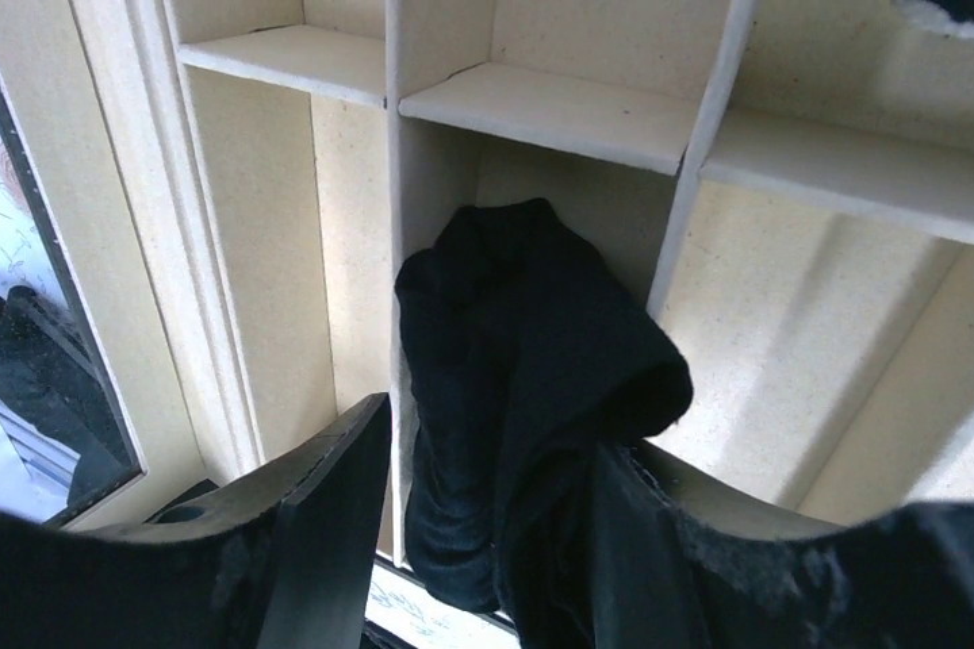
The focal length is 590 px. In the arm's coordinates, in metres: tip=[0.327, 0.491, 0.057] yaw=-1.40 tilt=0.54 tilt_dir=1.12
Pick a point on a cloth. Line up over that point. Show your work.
Cloth: pixel (552, 372)
Where the gripper would land: (477, 403)
Gap right in the picture ≈ 0.024 m
Gap up in the picture ≈ 0.026 m
Picture right, in the arm's axes = (cos(yaw), sin(yaw)) = (cos(-1.40), sin(-1.40)) = (0.170, -0.985)
Picture up, in the arm's axes = (-sin(yaw), cos(yaw)) = (0.985, 0.170)
Move = gap right × picture right + gap up × picture up = 0.024 × (0.170, -0.985) + 0.026 × (0.985, 0.170) = (0.030, -0.019) m
Goal = tip + move = (0.327, 0.491) + (0.030, -0.019) = (0.357, 0.472) m
Distance to move = √(0.030² + (-0.019)²) = 0.036 m
Already lined up (within 0.02 m)? 0.036 ≥ 0.02, so no
